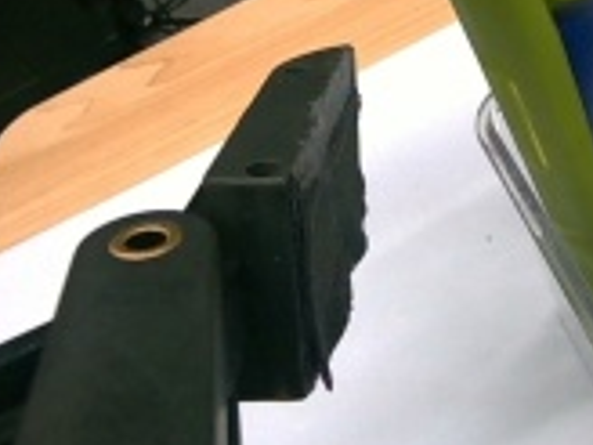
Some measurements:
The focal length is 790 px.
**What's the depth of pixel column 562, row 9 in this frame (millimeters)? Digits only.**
88

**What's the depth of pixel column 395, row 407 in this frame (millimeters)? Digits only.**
194

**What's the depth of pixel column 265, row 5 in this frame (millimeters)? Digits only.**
341

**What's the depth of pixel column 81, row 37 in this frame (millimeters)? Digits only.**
1352

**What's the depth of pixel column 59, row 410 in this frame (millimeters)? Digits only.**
61

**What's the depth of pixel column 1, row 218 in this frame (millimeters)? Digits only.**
328

